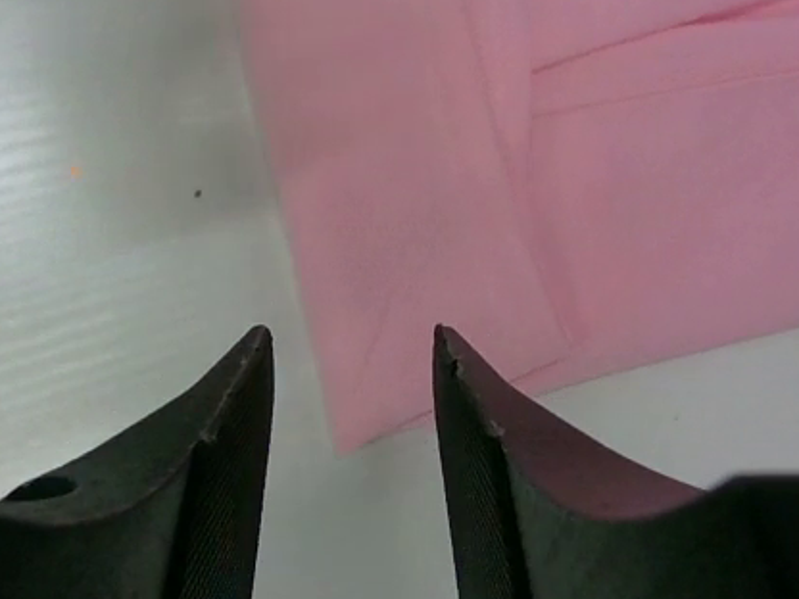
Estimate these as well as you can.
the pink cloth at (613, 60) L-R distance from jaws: Right by 9 cm.
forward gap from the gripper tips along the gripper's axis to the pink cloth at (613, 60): 13 cm.
